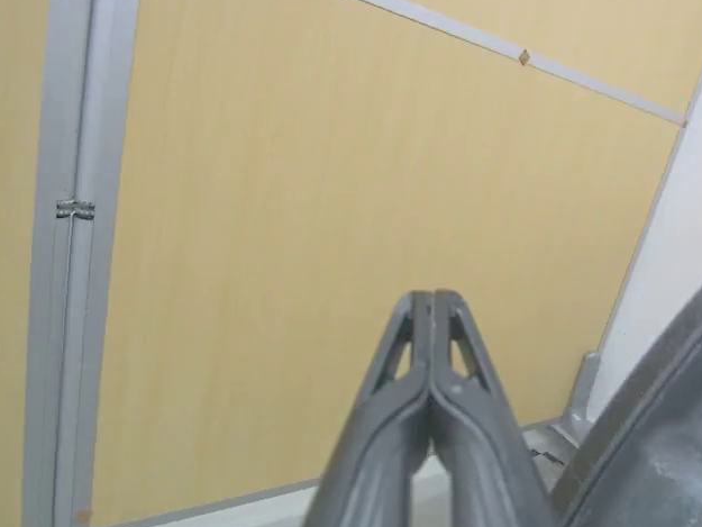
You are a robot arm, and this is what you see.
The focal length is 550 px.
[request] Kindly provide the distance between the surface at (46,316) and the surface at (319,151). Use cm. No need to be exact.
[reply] around 32 cm
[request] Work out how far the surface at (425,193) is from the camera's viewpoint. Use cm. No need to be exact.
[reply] around 77 cm
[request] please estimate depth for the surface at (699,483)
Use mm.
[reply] around 141 mm
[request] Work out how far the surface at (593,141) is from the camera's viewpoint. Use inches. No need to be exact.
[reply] around 35 in
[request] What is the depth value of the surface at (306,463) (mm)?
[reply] around 829 mm
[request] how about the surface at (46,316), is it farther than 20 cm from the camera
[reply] yes
